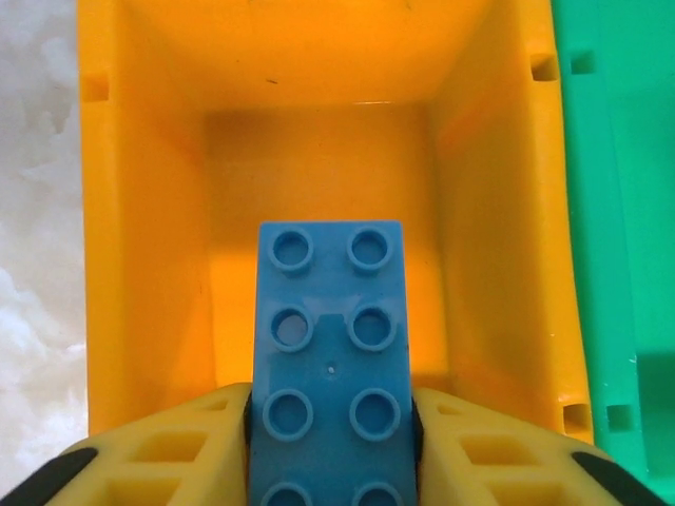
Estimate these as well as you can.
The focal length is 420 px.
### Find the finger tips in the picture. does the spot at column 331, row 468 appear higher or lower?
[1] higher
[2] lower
[2] lower

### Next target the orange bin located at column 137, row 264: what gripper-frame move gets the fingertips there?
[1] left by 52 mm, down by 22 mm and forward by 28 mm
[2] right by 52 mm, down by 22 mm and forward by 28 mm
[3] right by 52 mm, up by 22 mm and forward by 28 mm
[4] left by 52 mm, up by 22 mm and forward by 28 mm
[4] left by 52 mm, up by 22 mm and forward by 28 mm

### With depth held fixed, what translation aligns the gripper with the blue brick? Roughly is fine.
left by 0 mm and up by 18 mm

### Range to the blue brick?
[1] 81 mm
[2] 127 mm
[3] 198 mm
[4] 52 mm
[1] 81 mm

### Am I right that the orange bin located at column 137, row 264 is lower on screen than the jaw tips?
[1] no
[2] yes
[1] no

